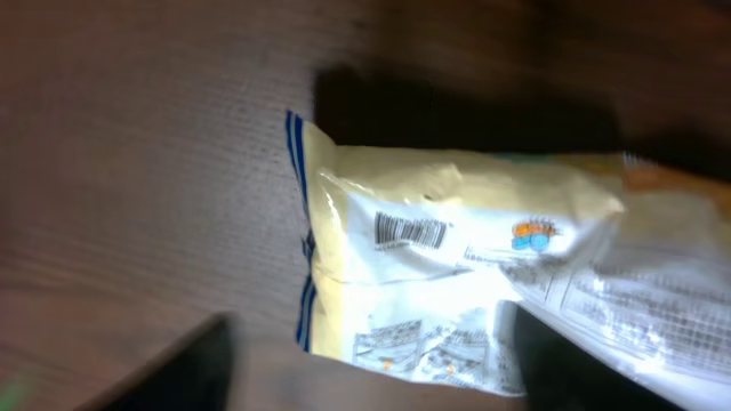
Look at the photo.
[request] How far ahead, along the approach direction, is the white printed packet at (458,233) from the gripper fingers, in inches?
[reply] 0.7 in
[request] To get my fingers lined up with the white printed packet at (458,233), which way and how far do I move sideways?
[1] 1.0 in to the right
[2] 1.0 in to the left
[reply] [1] 1.0 in to the right
